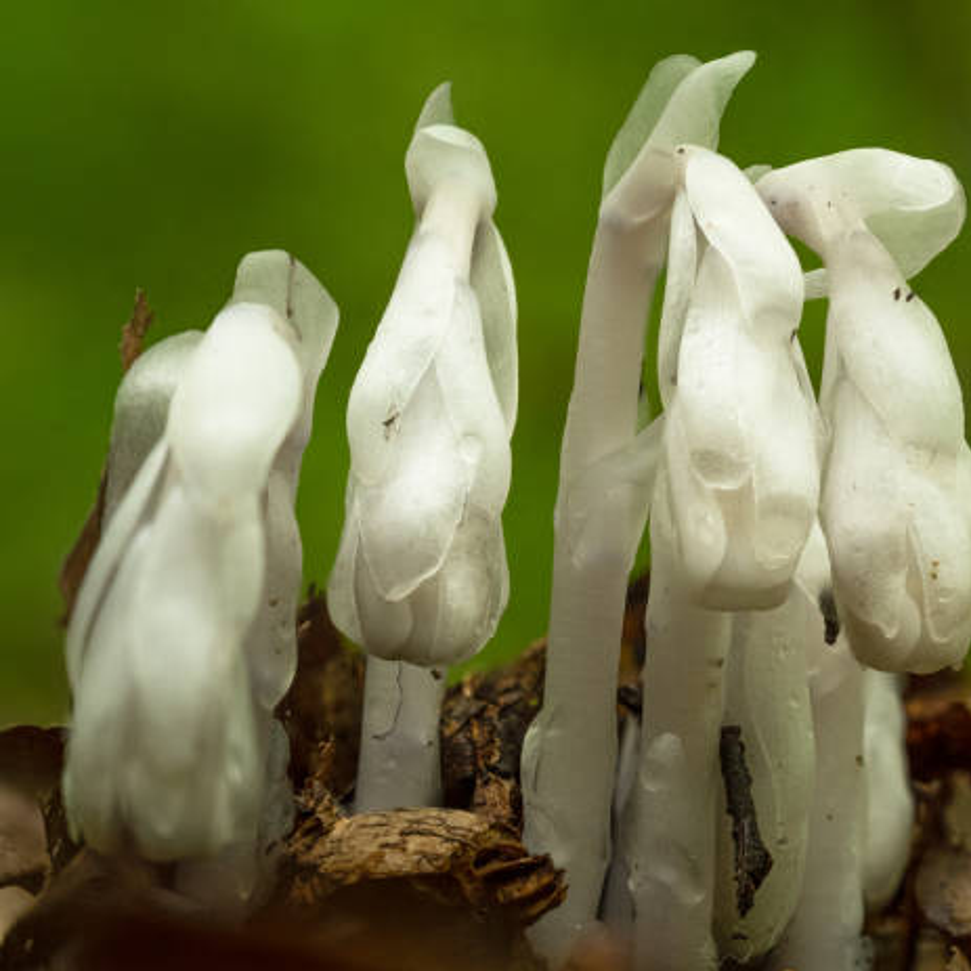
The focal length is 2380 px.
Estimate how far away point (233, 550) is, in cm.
11.0
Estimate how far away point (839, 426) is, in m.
0.12
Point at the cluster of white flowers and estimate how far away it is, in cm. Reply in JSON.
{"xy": [443, 565], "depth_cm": 11.7}
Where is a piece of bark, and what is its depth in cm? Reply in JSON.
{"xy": [418, 860], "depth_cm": 12.5}
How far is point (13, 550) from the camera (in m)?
0.20
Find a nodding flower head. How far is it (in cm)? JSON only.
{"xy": [185, 598], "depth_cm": 11.0}
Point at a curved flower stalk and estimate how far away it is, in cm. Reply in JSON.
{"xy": [617, 493], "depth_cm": 13.1}
